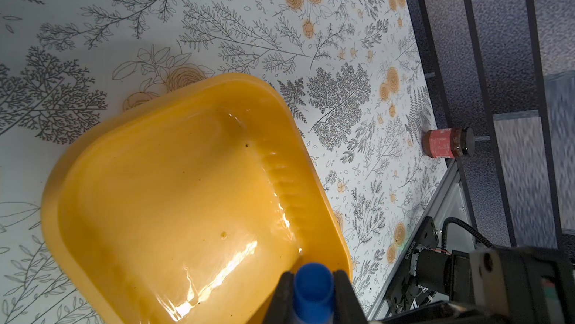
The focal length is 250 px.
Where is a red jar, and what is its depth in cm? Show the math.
Pixel: (446, 144)
Edge pixels: (446, 128), (449, 158)
Size in the image = √((449 − 446)² + (158 − 128)²) = 30 px
Physical size ≈ 5.6 cm
Distance = focal length × physical size / size in the image = 250 × 5.6 / 30 = 46.7 cm
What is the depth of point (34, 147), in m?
0.16
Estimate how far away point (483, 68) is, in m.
0.54
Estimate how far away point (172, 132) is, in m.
0.21
